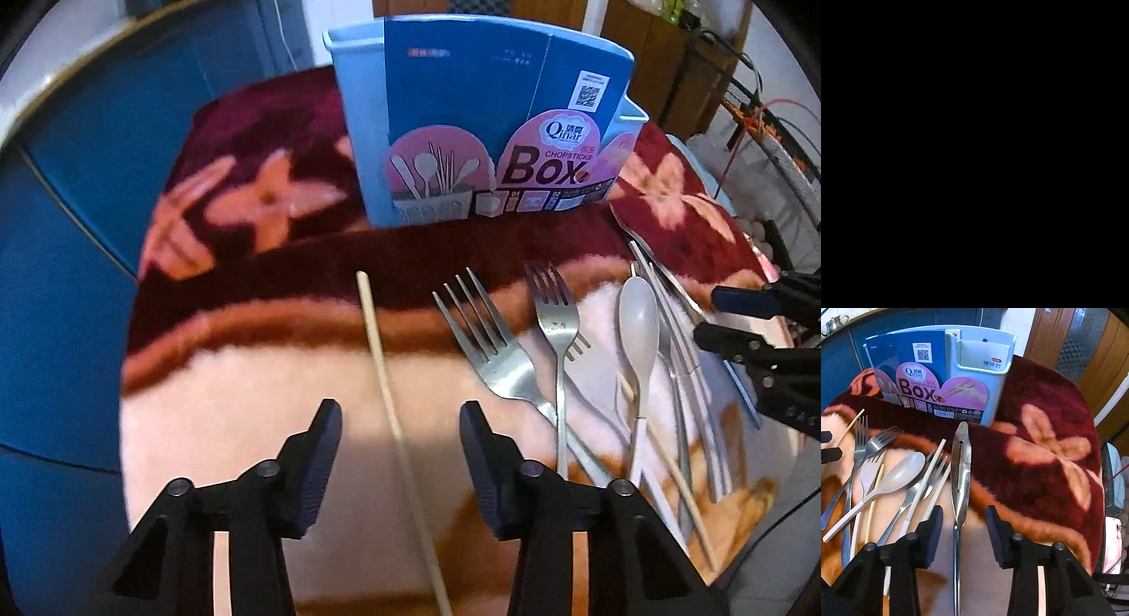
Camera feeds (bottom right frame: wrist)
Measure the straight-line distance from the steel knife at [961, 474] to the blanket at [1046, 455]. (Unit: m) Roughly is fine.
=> about 0.11 m
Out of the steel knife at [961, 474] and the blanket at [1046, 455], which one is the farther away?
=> the blanket
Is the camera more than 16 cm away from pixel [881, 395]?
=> yes
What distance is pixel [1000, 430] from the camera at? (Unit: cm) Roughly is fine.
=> about 20 cm
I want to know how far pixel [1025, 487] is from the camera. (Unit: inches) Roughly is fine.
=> about 6 in
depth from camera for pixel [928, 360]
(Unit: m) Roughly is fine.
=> about 0.11 m
